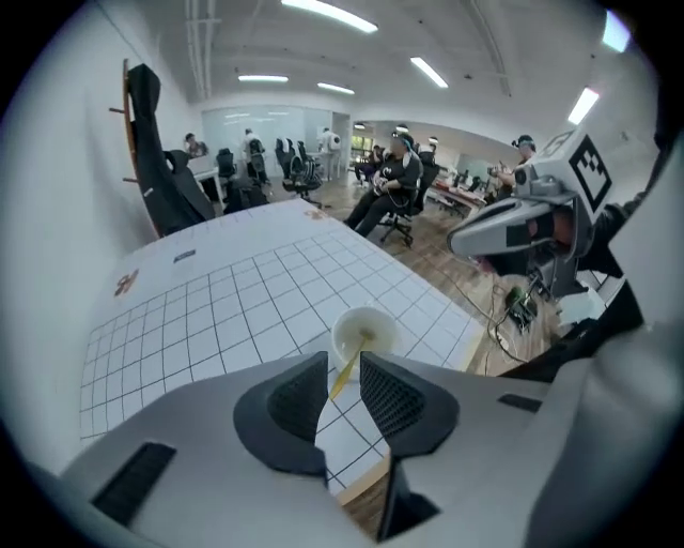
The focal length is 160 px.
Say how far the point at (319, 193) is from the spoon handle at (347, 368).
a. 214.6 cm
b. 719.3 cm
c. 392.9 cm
c

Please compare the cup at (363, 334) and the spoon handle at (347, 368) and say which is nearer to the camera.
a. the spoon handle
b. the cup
a

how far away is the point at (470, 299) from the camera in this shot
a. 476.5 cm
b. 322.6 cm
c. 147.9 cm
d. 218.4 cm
c

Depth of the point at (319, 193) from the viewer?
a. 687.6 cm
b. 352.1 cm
b

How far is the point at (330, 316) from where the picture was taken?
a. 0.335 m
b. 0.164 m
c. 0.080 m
a

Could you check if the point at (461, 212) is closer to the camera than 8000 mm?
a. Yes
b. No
a

